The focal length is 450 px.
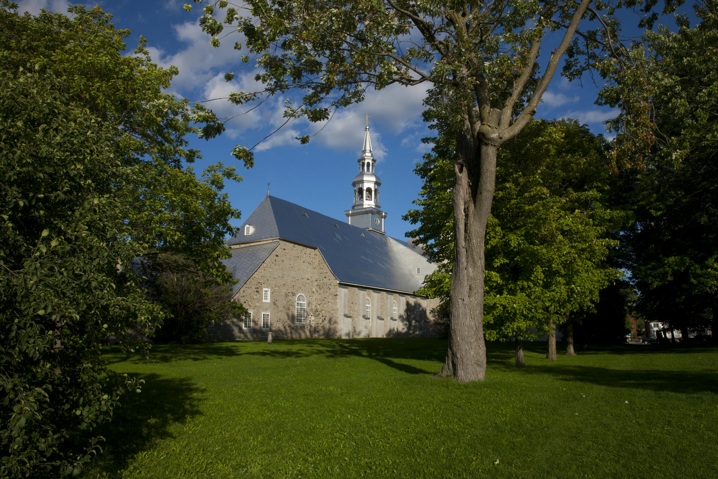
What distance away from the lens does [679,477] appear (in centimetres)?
453

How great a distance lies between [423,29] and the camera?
1028 cm

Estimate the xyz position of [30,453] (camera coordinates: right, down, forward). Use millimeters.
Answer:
(-2075, 1350, 2867)

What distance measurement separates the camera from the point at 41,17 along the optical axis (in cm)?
1340

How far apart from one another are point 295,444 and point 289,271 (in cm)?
2774

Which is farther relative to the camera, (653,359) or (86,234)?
(653,359)

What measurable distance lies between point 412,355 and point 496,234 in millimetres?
8256

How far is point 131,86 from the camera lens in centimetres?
1295

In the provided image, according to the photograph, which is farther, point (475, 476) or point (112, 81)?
point (112, 81)

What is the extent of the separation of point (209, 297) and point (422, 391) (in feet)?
55.5

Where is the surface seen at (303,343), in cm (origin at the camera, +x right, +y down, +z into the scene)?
(-335, 626, 2721)

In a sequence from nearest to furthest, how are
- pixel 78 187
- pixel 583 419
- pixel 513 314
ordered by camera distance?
pixel 78 187 < pixel 583 419 < pixel 513 314

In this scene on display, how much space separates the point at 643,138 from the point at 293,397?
954 cm

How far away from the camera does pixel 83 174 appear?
12.0 feet

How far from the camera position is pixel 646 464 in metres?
4.89

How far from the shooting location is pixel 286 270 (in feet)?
108

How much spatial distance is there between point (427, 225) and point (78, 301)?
43.5 feet

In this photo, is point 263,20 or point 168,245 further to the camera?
point 168,245

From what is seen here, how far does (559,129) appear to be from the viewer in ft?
56.6

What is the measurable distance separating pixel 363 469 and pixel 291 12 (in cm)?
820

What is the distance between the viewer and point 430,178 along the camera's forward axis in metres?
17.3

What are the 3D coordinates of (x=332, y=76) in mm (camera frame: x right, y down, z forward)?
(-532, -3221, 9005)

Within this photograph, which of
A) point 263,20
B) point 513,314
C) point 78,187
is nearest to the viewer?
point 78,187
